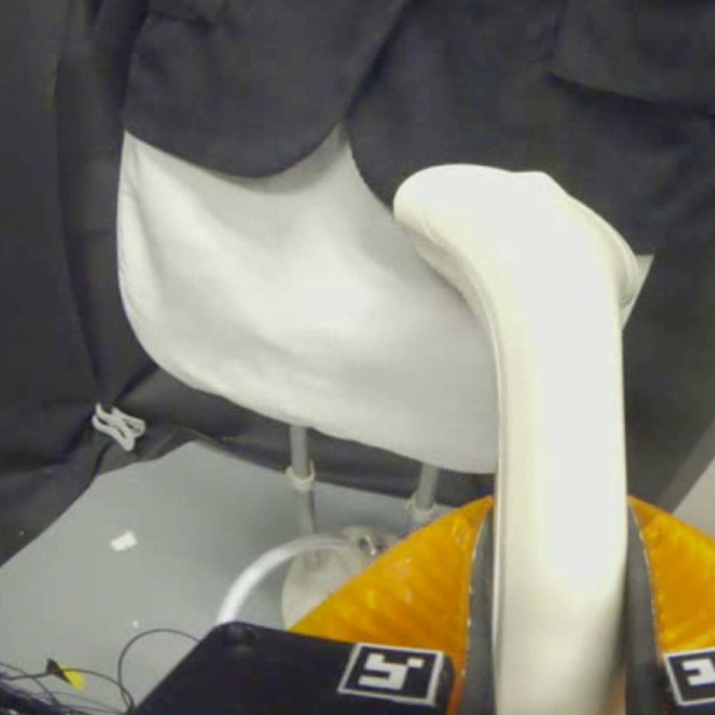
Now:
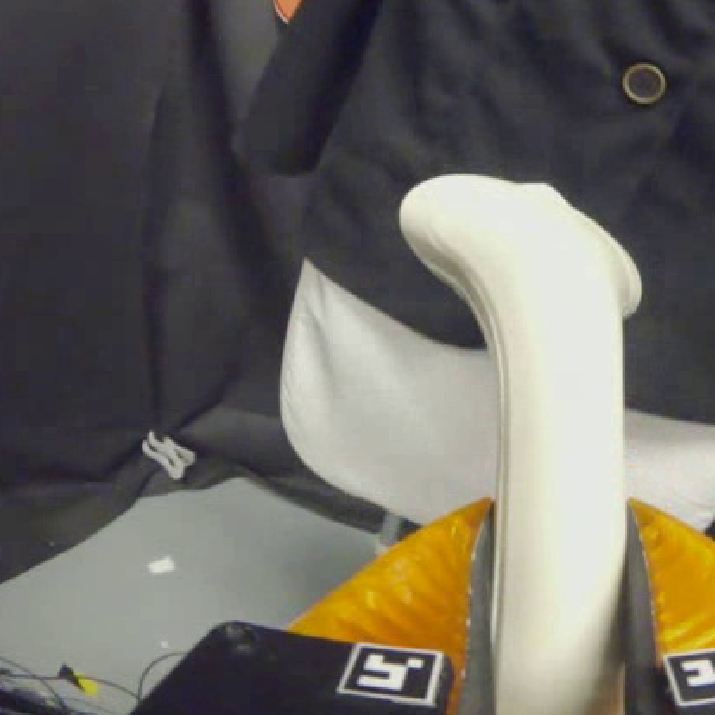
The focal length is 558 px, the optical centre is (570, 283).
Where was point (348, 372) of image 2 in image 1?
[164, 237]
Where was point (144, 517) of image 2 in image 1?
[103, 493]
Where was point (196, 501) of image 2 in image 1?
[151, 471]
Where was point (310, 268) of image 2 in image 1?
[127, 138]
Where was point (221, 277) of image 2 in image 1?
hidden
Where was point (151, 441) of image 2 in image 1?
[99, 414]
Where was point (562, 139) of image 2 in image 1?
out of view
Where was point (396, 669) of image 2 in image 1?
on the gripper
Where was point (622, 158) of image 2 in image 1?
out of view
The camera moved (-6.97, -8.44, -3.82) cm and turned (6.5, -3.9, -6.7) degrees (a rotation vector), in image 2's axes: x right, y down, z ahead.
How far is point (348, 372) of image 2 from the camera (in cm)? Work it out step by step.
Same point in image 1: (164, 237)
Lens distortion: too large to triangulate
Depth by eye ≈ 30.1 cm
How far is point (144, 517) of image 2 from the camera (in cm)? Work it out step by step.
Same point in image 1: (103, 493)
Lens distortion: too large to triangulate
Depth by eye ≈ 76.5 cm
